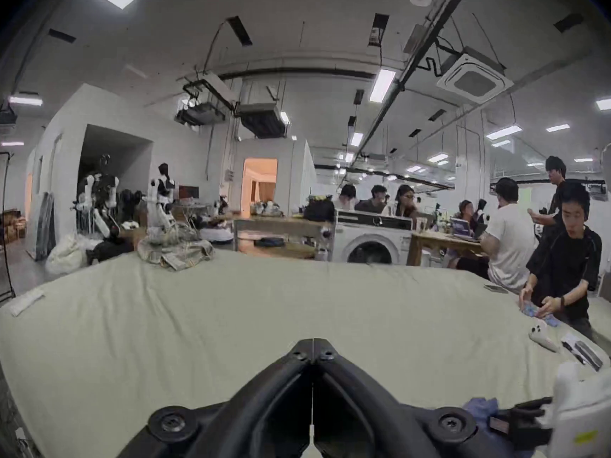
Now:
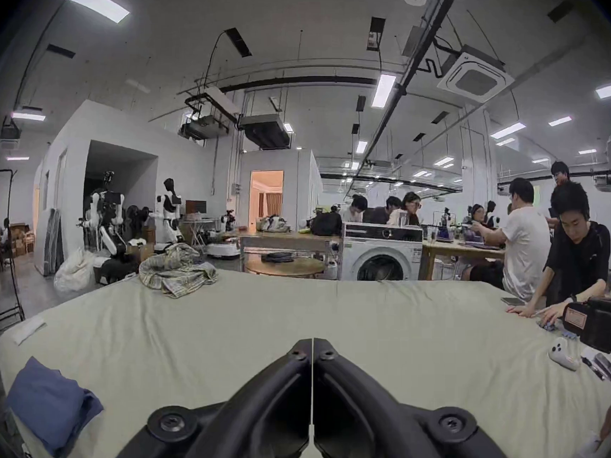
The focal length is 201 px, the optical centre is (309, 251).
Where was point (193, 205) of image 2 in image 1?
[186, 191]
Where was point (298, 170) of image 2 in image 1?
[292, 160]
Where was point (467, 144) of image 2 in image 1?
[462, 143]
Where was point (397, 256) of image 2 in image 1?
[386, 244]
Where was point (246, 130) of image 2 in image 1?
[242, 118]
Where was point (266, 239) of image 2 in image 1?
[260, 223]
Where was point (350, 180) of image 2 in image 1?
[343, 171]
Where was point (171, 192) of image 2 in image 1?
[165, 177]
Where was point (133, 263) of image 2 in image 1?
[126, 245]
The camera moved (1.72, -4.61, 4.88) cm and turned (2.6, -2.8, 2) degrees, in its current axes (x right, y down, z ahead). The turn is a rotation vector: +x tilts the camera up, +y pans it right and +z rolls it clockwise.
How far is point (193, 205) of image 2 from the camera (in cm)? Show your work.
Match in image 1: (186, 191)
Lens distortion: too large to triangulate
Depth ≈ 461.6 cm
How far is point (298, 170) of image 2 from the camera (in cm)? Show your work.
Match in image 1: (292, 160)
Lens distortion: too large to triangulate
Depth ≈ 606.7 cm
